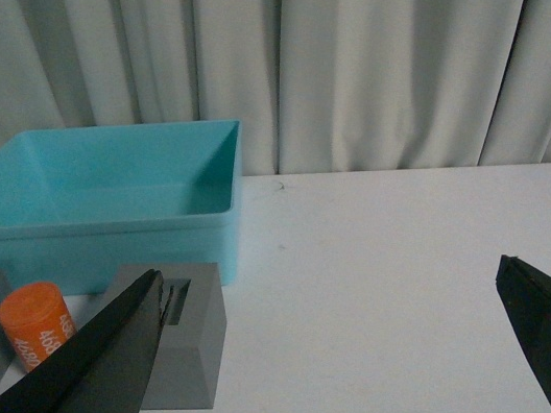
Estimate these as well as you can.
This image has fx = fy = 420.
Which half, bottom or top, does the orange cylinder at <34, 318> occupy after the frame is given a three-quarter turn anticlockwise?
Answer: Top.
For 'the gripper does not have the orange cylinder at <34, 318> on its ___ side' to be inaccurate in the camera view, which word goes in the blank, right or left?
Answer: Left.
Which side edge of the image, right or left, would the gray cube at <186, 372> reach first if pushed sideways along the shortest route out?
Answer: Left.
